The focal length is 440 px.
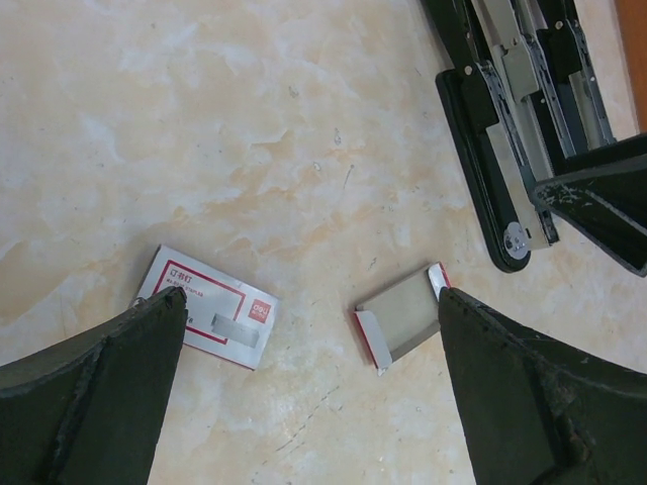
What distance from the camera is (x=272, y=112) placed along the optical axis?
0.253 m

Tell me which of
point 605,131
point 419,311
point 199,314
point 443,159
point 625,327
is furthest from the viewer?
point 625,327

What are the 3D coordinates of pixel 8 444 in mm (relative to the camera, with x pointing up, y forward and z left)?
(-29, 62, 46)

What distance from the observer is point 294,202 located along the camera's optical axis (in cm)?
25.3

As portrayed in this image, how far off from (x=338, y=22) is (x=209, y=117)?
4.55 inches

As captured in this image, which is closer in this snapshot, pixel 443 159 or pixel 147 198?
pixel 147 198

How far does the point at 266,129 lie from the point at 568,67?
28.3 centimetres

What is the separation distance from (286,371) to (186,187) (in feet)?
0.368

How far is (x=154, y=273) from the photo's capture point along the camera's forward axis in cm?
19.8

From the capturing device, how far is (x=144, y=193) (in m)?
0.213

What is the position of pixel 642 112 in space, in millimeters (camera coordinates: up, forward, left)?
(135, 457, -330)

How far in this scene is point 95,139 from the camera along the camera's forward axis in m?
0.204

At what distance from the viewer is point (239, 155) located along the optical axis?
24.0 cm

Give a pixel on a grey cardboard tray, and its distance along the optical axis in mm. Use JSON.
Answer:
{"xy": [395, 323], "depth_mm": 277}

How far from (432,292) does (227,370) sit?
145 mm

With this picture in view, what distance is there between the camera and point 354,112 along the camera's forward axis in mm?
282

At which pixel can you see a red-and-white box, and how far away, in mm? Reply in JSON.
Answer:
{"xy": [210, 318], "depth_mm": 210}

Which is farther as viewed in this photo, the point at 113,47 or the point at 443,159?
the point at 443,159

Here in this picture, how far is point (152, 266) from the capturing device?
7.80 inches
